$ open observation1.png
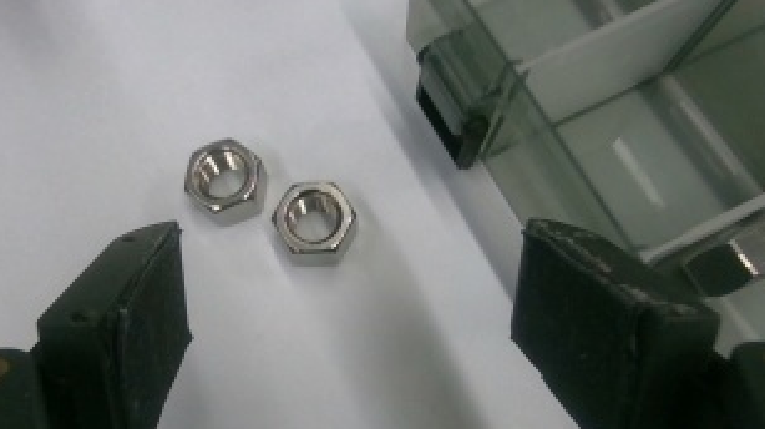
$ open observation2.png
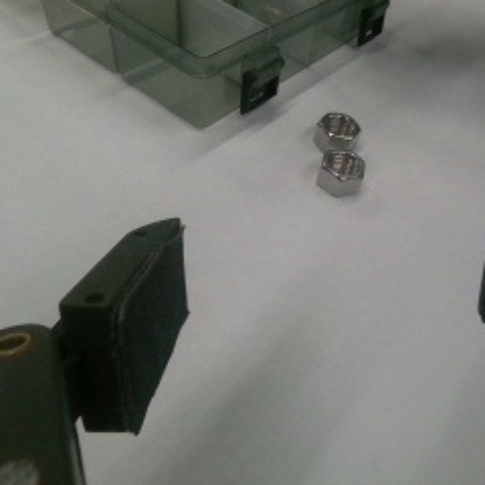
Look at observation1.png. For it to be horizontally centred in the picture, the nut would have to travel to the right.
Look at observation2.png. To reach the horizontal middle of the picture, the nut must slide left.
